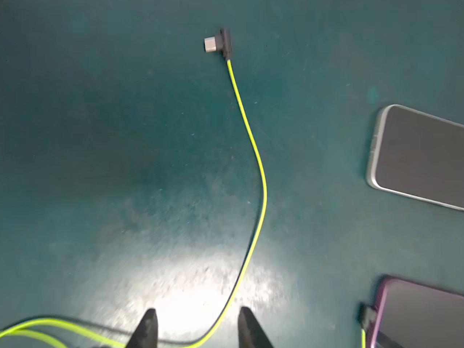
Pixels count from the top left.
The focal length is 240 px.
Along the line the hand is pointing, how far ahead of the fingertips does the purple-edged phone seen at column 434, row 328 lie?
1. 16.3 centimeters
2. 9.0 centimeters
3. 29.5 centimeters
2
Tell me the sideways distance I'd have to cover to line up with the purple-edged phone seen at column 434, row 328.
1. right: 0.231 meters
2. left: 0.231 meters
1
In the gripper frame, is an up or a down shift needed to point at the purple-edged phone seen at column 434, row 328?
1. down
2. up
1
